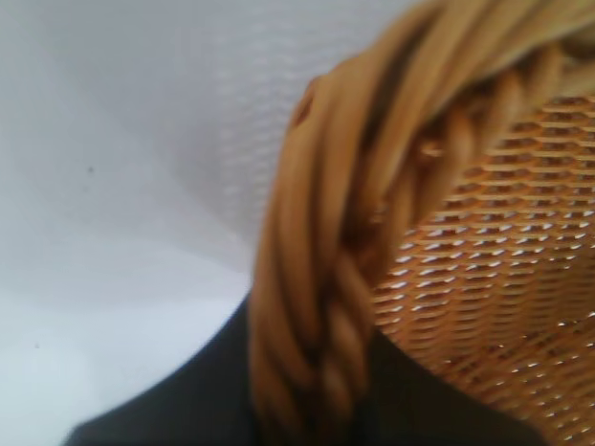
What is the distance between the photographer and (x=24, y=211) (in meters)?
0.174

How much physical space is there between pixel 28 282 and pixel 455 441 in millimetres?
177

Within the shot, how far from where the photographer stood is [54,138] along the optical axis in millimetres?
166

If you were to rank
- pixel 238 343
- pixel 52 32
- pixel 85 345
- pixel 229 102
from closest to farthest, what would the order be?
pixel 238 343
pixel 52 32
pixel 229 102
pixel 85 345

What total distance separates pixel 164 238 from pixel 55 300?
0.047 m

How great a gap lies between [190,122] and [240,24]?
0.125 feet

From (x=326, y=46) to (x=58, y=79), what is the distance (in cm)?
9.2

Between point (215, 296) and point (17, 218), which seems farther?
point (215, 296)

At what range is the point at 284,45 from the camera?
0.177m

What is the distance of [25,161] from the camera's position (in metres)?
0.166

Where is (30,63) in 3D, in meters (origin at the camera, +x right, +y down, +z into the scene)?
(-0.082, -0.049, 0.153)

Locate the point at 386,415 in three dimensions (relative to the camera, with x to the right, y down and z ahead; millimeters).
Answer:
(11, 24, 62)

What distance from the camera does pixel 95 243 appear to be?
18.8 cm

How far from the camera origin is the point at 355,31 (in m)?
0.182

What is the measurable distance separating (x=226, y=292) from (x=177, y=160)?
0.219 feet

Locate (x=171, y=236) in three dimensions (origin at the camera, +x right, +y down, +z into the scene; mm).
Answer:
(-50, 5, 198)

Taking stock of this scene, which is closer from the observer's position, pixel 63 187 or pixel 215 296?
pixel 63 187

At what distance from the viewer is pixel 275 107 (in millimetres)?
186

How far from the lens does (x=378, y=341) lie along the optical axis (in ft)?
0.293

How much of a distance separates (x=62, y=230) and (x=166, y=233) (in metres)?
0.037

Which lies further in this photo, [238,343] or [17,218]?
[17,218]

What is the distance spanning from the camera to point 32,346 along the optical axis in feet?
0.654

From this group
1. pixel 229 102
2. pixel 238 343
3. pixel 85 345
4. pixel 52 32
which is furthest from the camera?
pixel 85 345
